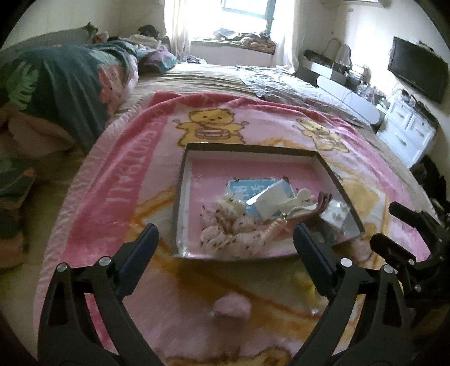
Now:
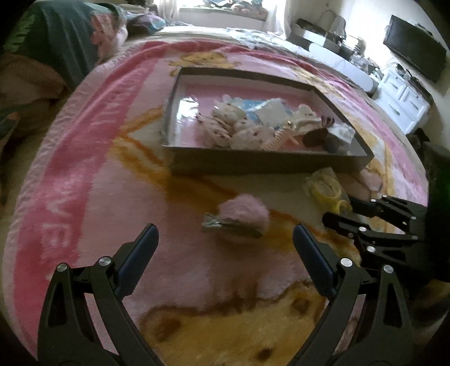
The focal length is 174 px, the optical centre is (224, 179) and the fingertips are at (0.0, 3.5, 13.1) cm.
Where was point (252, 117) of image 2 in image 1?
[251, 211]
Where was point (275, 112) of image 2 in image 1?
[274, 197]
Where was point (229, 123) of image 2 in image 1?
[230, 220]
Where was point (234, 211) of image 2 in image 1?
[225, 307]
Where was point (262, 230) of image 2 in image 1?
[245, 319]
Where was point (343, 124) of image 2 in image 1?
[339, 201]
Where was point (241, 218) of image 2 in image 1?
[229, 314]
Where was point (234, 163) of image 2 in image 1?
[230, 264]
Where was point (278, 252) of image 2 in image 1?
[257, 328]
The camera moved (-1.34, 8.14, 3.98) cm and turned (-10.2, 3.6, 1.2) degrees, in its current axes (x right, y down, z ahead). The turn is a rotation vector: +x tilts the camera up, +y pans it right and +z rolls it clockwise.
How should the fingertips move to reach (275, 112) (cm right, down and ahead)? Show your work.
In image 1: (274, 197)
Lens distortion: too large to triangulate
Estimated depth ≈ 23.2 cm
Right of the camera ≈ 7.5 cm
Down from the camera ≈ -9.7 cm
Offset = (right, down, depth) − fingertips = (7.5, -9.7, 23.2) − (0.0, 3.5, 13.1) = (7.5, -13.2, 10.1) cm
Between the fingers? no
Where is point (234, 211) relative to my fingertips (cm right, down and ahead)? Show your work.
In image 1: (225, 307)
Lens distortion: too large to triangulate
Estimated depth ≈ 12.3 cm
Right of the camera = (x − centre x) × depth ÷ focal length = (234 − 224) × 12.3 ÷ 174 = 0.7 cm
Down from the camera = (y − centre y) × depth ÷ focal length = (211 − 179) × 12.3 ÷ 174 = 2.3 cm
Offset = (right, down, depth) − fingertips = (0.7, 2.3, 12.3) − (0.0, 3.5, 13.1) = (0.7, -1.2, -0.8) cm
Between the fingers? maybe
